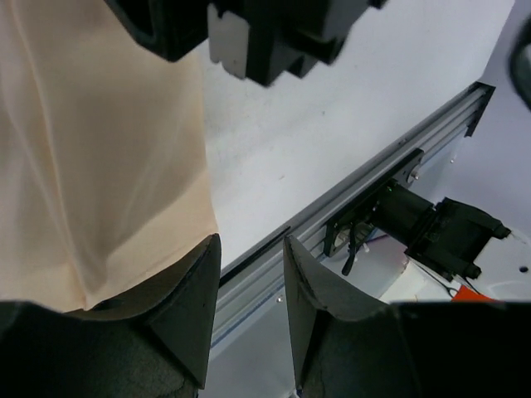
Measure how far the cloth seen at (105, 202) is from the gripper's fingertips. Roughly 73 millimeters.
